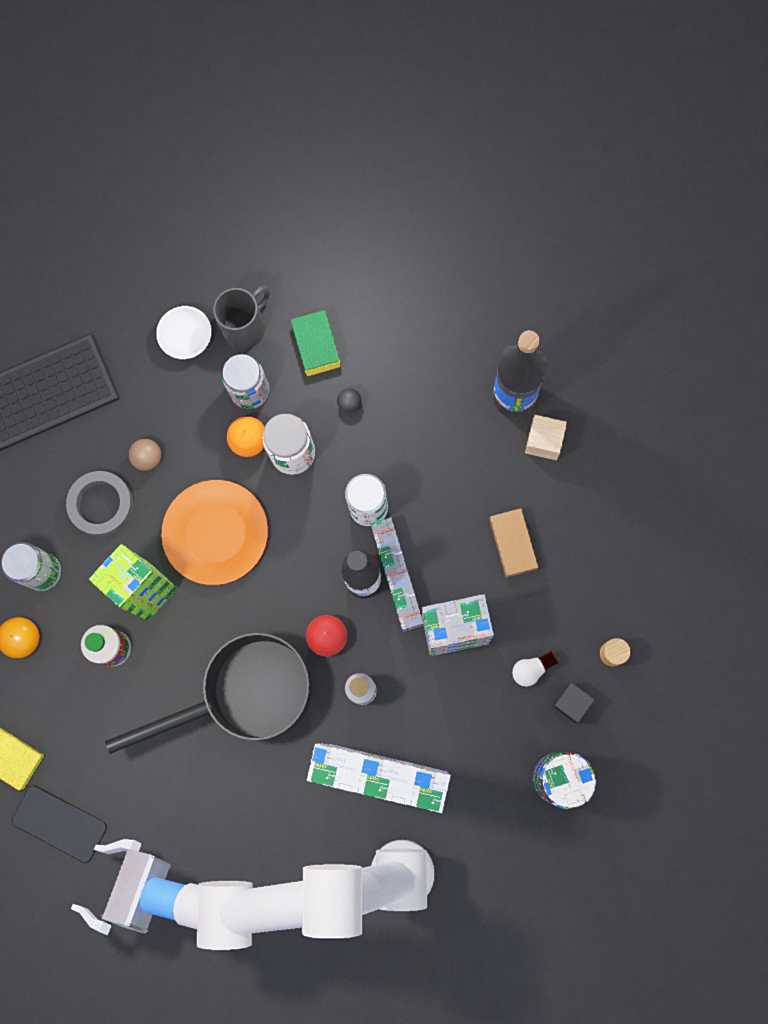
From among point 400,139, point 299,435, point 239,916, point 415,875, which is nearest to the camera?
point 239,916

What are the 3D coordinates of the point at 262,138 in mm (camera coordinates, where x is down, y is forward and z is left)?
(-687, 2226, 223)

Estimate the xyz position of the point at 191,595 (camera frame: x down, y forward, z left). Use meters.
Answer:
(0.143, 2.068, 0.329)

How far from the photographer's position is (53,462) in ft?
6.956

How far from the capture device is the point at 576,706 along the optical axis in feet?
6.452

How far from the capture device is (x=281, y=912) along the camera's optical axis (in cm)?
162.6

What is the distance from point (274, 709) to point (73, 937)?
48.7 cm

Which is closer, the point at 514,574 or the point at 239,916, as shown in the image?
the point at 239,916

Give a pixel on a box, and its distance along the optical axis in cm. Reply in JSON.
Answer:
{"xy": [457, 625], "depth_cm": 187.9}

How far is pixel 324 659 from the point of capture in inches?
80.31

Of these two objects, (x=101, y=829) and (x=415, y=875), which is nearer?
(x=415, y=875)

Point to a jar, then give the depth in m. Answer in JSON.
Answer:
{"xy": [245, 381], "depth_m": 2.024}

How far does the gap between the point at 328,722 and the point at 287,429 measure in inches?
19.37

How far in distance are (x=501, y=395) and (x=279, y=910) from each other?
0.895m

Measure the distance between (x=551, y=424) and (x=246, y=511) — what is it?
1.776ft

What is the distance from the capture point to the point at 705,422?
209.8 centimetres

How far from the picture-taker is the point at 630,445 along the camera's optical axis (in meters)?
2.094

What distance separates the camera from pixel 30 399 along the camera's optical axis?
2.129 meters

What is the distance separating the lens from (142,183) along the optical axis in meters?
2.216
